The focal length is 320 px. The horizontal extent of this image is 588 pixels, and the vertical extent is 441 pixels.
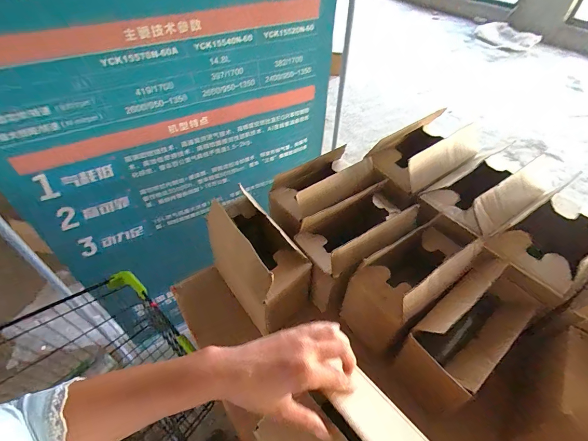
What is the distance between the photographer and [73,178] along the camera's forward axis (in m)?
0.71

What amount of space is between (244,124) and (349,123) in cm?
193.9

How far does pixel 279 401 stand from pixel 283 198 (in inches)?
14.26

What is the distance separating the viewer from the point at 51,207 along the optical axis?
0.73 metres

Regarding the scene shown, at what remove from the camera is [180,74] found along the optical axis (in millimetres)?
665

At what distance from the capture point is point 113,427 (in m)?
0.30

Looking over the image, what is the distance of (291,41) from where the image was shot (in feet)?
2.44

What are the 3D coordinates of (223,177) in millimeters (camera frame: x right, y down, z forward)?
(-198, -121, 890)

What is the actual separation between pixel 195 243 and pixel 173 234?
3.13 inches

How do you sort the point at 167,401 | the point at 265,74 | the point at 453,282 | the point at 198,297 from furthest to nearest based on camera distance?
the point at 265,74
the point at 198,297
the point at 453,282
the point at 167,401

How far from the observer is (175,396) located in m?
0.30

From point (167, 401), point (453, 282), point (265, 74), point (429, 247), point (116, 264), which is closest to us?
point (167, 401)

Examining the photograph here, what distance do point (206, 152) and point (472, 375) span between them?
2.350 ft

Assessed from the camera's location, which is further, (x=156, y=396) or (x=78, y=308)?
(x=78, y=308)

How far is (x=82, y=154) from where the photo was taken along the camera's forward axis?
26.79 inches

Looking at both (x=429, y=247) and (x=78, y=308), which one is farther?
(x=78, y=308)

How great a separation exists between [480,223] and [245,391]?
1.475 ft

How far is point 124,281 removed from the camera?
723mm

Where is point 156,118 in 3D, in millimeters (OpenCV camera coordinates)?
(-305, -227, 702)

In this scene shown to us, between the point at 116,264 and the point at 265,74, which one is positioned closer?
the point at 265,74

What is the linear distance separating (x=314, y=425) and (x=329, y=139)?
2.648 feet

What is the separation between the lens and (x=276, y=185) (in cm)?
61.9

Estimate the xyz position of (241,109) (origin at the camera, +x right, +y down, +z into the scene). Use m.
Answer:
(-0.132, -0.275, 0.784)
